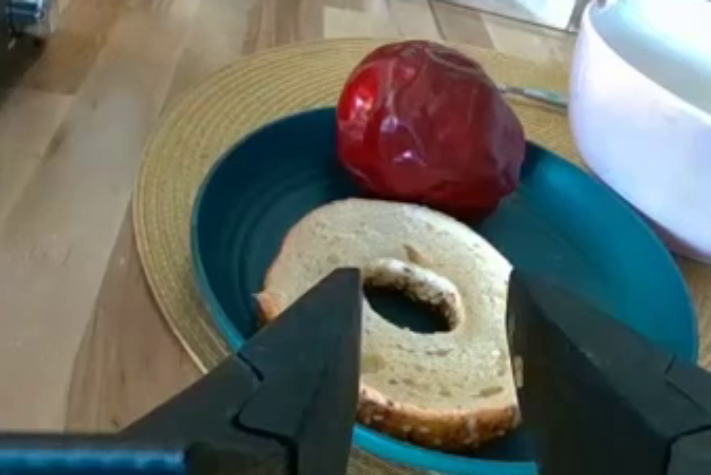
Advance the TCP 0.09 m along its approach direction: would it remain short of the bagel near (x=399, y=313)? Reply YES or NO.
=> YES
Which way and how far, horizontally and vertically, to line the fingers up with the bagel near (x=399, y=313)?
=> 0.004 m left / 0.080 m down
